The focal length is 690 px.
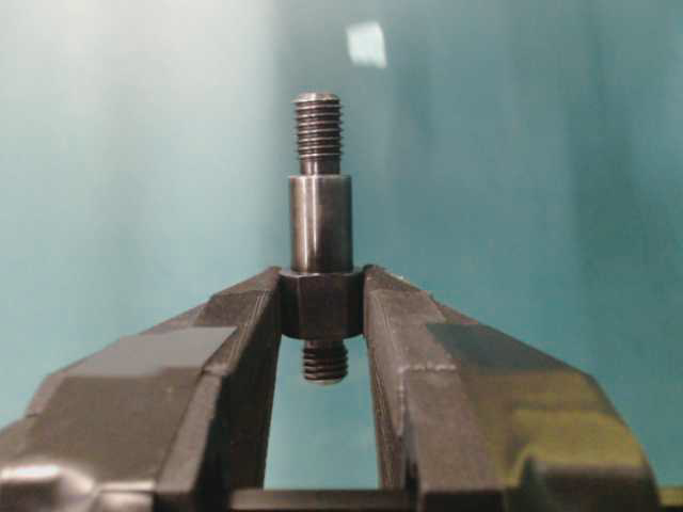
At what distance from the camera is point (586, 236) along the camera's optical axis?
227 millimetres

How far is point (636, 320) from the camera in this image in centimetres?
22.2

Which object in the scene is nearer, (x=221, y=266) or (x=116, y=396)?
(x=116, y=396)

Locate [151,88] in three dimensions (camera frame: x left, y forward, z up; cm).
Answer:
(6.4, 24.0, 6.2)

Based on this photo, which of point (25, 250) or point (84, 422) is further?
point (25, 250)

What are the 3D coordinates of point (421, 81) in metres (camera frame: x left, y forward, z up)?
(-0.028, 0.235, 0.062)

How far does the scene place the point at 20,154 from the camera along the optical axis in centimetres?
23.8

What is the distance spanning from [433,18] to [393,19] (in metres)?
0.014

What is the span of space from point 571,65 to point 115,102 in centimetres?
15.7

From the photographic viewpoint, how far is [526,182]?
0.230 metres

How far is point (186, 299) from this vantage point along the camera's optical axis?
0.746 feet

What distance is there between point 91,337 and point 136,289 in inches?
0.83

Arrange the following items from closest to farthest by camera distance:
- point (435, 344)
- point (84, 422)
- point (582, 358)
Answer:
point (84, 422), point (435, 344), point (582, 358)

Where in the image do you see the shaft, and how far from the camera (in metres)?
(319, 229), 0.151 metres

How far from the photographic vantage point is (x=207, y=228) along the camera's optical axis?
23.2 centimetres

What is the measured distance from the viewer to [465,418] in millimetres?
73

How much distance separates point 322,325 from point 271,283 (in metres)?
0.018

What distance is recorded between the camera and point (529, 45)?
0.236 metres
